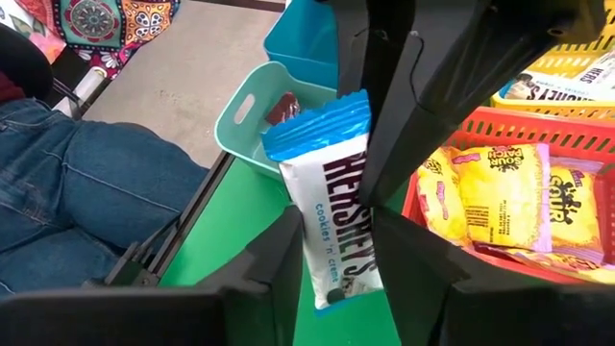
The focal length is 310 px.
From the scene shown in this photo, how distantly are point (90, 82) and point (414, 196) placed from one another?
206.9 cm

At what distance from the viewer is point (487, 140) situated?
0.248 meters

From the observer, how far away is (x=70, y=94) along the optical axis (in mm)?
1700

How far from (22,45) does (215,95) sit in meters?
0.907

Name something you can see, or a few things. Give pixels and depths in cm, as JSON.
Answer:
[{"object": "dark bar", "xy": [282, 106], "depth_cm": 31.4}, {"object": "teal tray", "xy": [252, 121], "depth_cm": 31.4}, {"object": "blue-white wrapped sweet", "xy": [331, 196], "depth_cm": 10.0}, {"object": "orange tray", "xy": [568, 130], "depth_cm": 21.6}]

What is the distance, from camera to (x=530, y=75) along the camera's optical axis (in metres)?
0.274

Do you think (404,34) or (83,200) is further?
(83,200)

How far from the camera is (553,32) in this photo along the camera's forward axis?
0.088 meters

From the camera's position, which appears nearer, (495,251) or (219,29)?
(495,251)

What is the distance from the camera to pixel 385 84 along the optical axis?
0.103 metres

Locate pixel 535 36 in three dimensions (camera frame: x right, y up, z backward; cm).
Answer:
(6.7, 4.0, -9.0)

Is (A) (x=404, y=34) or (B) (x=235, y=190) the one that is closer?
(A) (x=404, y=34)

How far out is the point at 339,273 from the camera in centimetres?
11.3

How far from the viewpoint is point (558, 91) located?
0.260 m

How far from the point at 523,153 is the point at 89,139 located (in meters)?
0.636

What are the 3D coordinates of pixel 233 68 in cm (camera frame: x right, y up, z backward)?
(-36.1, 51.6, -156.1)

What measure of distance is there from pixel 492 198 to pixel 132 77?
77.15 inches

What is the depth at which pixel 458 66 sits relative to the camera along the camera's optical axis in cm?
8.6
